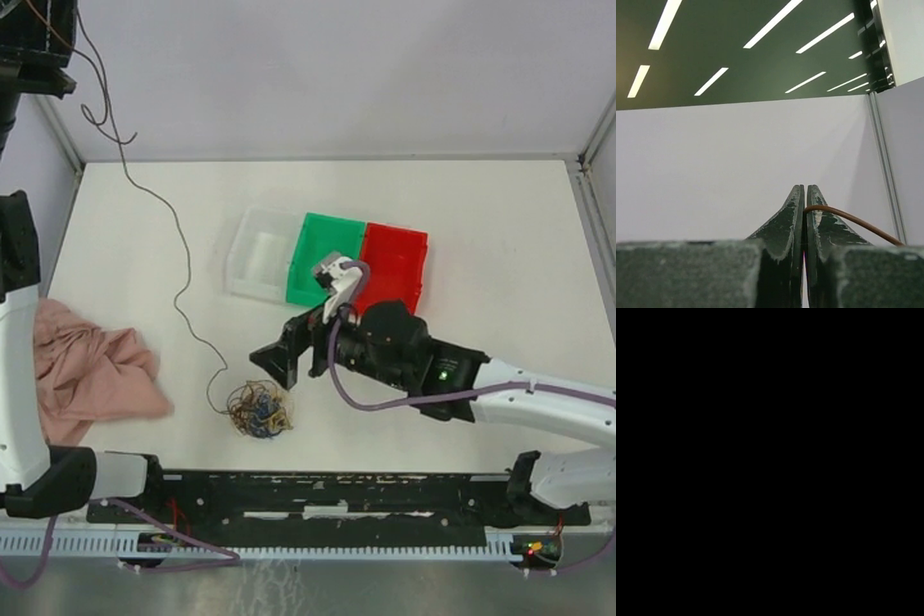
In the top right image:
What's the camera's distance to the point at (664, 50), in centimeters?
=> 88.0
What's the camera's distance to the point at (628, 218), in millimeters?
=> 612
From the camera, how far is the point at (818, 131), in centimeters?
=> 86.4
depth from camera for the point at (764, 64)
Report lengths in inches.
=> 40.6
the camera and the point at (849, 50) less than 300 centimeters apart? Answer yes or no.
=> Yes.
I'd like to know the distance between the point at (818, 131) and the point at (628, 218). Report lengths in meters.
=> 0.547
